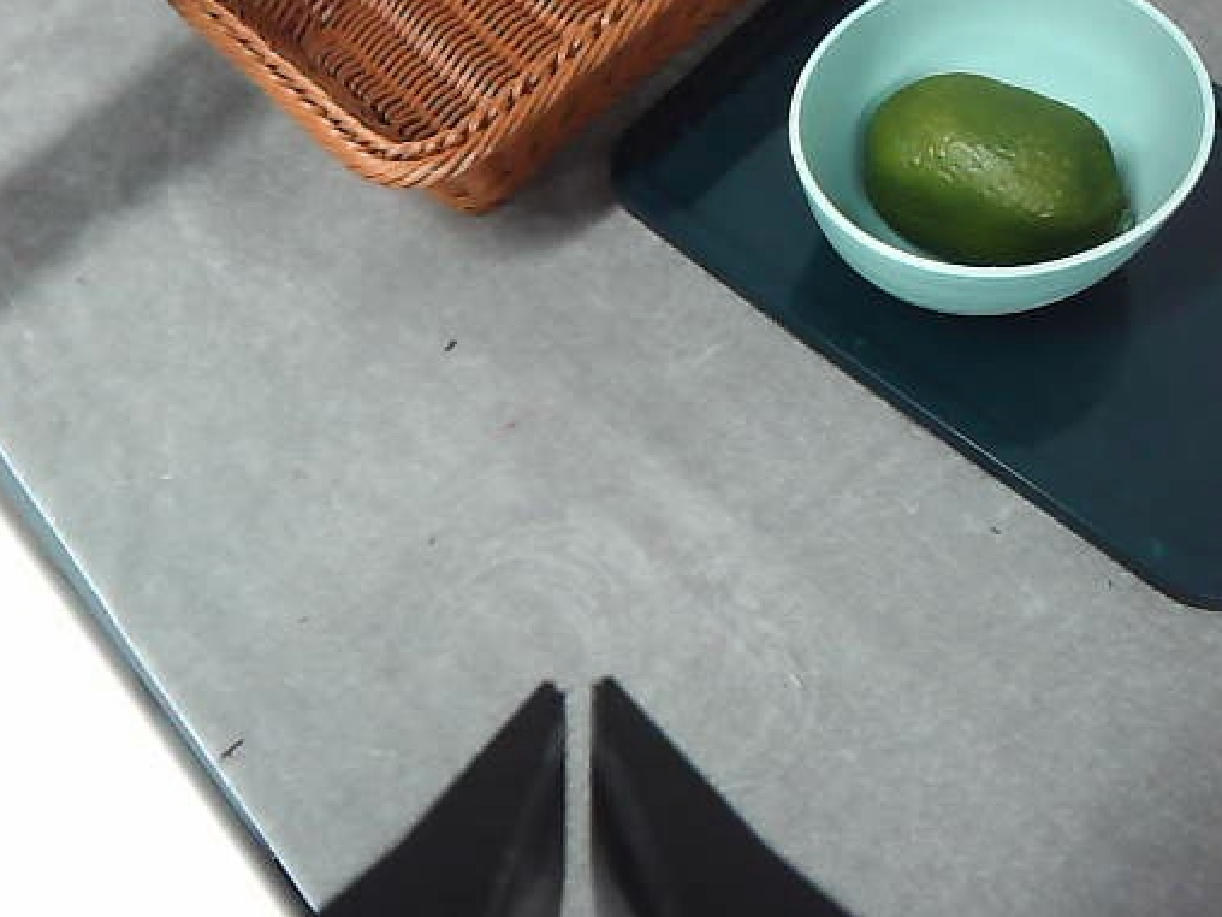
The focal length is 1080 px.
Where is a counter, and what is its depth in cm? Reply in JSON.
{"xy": [576, 535], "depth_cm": 35.7}
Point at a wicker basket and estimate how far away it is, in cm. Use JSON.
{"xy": [434, 61], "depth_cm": 45.1}
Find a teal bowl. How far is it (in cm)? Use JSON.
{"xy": [1006, 280], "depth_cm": 30.4}
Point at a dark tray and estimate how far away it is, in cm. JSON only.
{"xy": [1203, 484], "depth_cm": 32.0}
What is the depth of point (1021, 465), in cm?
33.3
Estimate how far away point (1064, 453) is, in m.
0.33
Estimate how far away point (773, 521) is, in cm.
34.6
